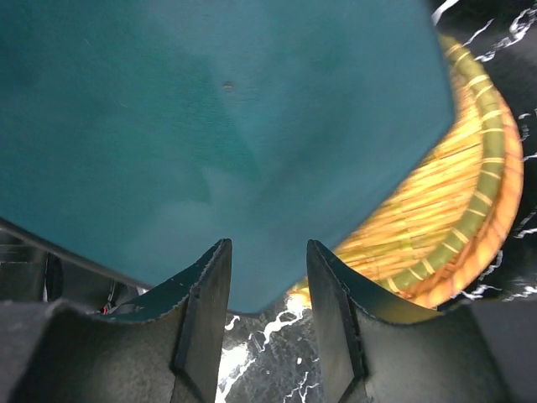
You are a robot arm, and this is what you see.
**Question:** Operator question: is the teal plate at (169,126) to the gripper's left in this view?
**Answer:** yes

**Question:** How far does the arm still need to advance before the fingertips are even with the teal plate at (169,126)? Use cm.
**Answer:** 1.6cm along the approach axis.

